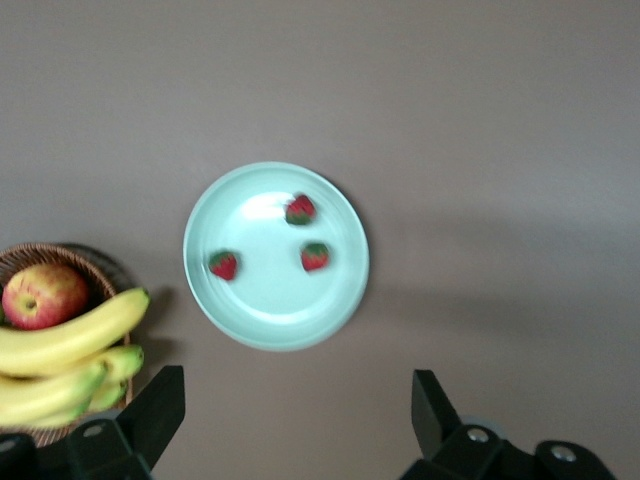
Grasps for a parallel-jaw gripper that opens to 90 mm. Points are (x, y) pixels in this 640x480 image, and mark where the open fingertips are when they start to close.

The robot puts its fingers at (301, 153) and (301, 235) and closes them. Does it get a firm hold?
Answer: Yes

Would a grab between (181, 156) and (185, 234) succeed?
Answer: No

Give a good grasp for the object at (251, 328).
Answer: [[294, 255], [377, 258]]

